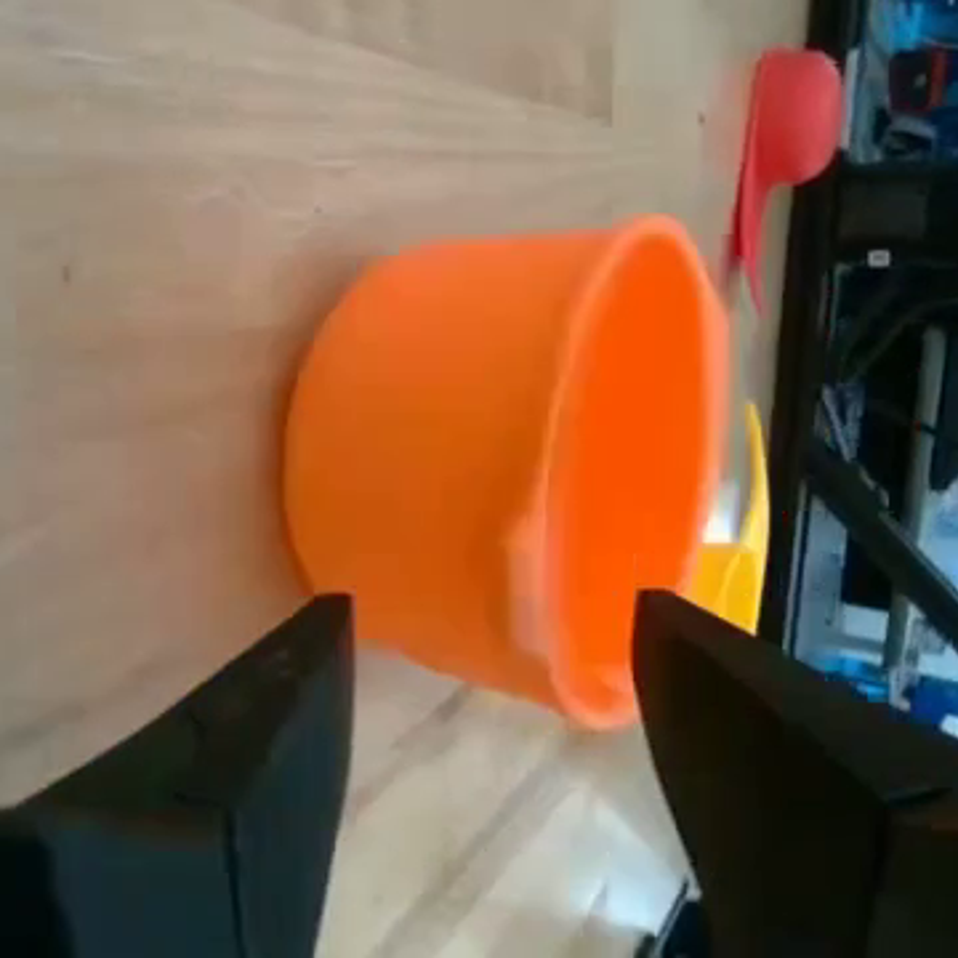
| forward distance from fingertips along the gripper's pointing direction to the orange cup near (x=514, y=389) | 0.5 inches |
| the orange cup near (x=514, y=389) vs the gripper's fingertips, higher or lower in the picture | higher |
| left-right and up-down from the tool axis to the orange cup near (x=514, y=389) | right 0.2 inches, then up 1.1 inches |
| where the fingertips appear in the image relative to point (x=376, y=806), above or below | above |
